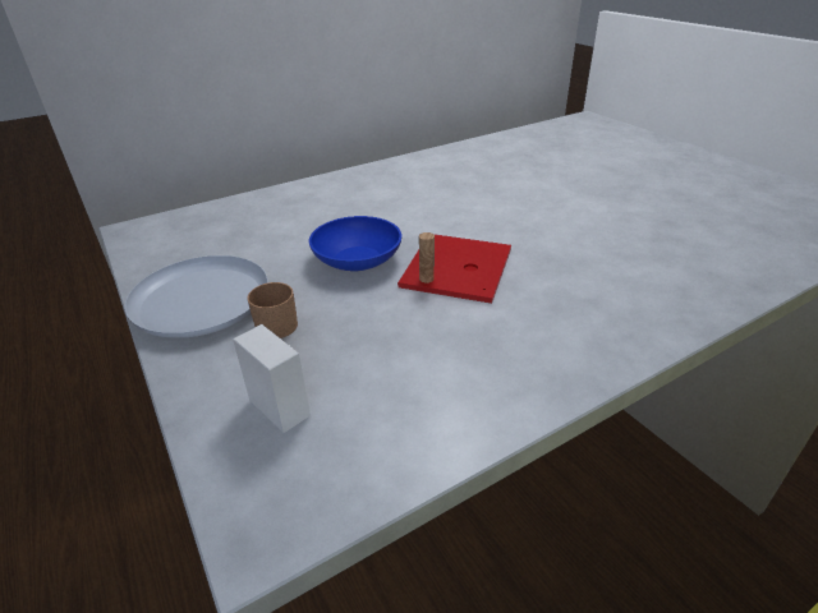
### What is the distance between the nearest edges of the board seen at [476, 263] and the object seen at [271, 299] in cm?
14

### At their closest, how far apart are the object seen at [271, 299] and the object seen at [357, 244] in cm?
8

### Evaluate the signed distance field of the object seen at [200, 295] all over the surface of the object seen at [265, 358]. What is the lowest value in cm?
11

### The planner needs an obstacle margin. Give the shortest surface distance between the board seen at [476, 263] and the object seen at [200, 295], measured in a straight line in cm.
17

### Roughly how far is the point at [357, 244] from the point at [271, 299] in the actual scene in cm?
19

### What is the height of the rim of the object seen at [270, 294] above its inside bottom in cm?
4

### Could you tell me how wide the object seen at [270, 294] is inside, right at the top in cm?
5

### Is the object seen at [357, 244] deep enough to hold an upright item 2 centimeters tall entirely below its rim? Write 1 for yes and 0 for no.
1

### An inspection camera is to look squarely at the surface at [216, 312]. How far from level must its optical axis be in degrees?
90

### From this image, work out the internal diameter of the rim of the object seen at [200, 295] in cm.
17

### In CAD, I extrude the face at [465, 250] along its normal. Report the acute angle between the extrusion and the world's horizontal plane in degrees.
90

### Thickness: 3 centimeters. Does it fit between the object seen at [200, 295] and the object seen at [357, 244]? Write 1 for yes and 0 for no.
1

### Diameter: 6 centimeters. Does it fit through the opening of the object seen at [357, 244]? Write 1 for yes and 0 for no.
1

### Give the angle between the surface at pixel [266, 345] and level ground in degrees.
0

